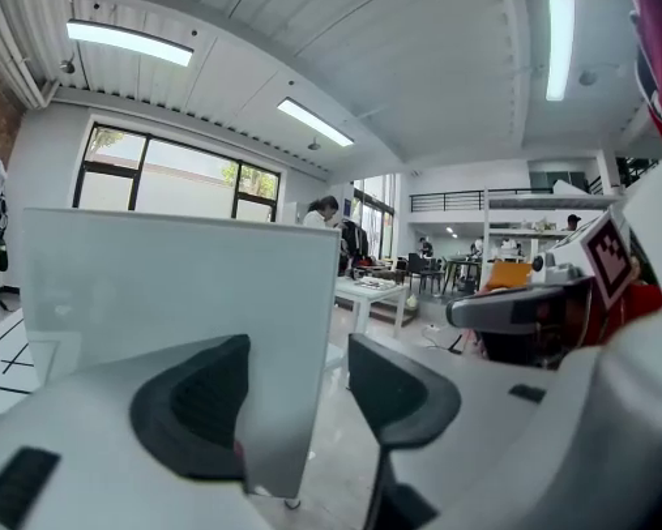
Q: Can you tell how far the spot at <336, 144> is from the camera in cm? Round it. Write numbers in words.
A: Three hundred seven centimetres
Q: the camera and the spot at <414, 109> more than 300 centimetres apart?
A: Nope
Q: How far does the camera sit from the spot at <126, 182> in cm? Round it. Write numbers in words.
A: One hundred seventy centimetres
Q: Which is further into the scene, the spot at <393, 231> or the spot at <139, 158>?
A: The spot at <393, 231>
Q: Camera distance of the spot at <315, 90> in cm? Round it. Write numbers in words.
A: One hundred fifty-five centimetres
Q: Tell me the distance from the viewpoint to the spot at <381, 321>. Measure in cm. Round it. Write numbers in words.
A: Two hundred ninety-four centimetres
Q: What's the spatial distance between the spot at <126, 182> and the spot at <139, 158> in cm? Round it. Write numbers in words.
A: Forty-one centimetres
